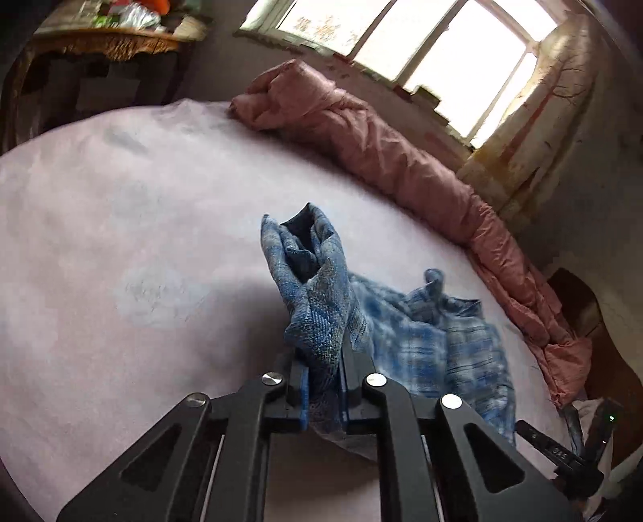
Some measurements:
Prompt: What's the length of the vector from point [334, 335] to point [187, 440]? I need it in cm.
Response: Somewhere around 6.5 cm.

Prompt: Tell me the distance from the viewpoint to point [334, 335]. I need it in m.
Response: Estimated at 0.093 m.

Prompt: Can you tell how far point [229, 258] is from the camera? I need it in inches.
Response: Depth: 8.7 in.

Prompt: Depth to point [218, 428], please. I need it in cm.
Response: Somewhere near 5.9 cm.

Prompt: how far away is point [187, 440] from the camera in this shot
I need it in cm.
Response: 4.5 cm or so.

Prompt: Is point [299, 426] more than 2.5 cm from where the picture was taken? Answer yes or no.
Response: Yes

